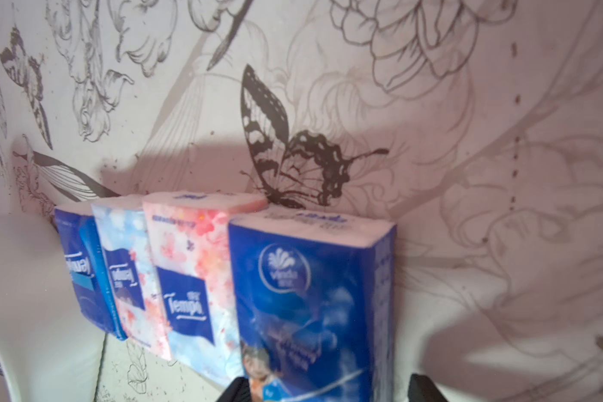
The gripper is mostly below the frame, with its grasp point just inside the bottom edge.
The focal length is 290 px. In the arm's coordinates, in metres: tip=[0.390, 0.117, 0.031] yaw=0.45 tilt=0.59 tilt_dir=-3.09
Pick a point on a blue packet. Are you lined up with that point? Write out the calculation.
Blue packet: pixel (72, 215)
Going straight down, the gripper lands at: (331, 393)
Offset right in the picture ≈ -0.170 m
Offset up in the picture ≈ 0.037 m
Picture right, in the arm's axes = (cos(yaw), sin(yaw)) = (cos(0.45), sin(0.45)) = (0.900, 0.435)
Picture up, in the arm's axes = (-sin(yaw), cos(yaw)) = (-0.435, 0.900)
Move = offset right × picture right + offset up × picture up = -0.170 × (0.900, 0.435) + 0.037 × (-0.435, 0.900) = (-0.169, -0.041) m
Target = tip + move = (0.390, 0.117) + (-0.169, -0.041) = (0.221, 0.076) m
Distance to move = √((-0.169)² + (-0.041)²) = 0.174 m
Lined up (within 0.02 m)? 0.174 ≥ 0.02, so no
